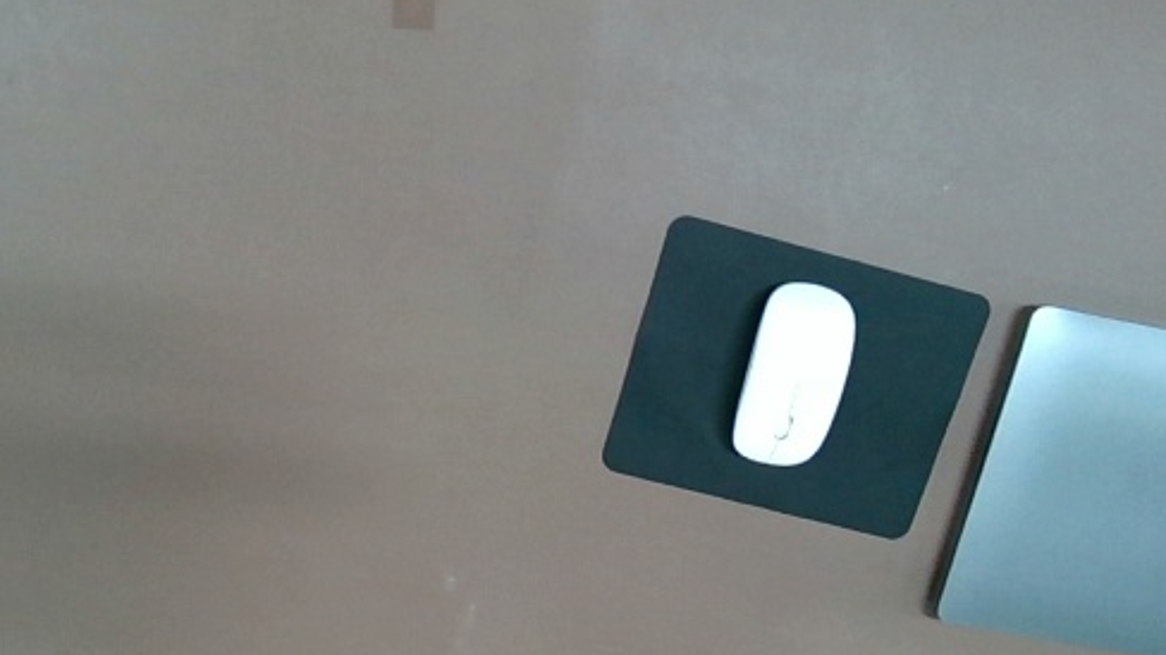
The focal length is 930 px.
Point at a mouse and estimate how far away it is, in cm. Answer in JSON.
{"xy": [806, 335], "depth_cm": 54.7}
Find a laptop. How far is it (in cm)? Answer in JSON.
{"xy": [1093, 522], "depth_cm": 59.0}
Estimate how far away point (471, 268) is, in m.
0.555
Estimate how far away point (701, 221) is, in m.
0.552
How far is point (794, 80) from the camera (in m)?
0.535
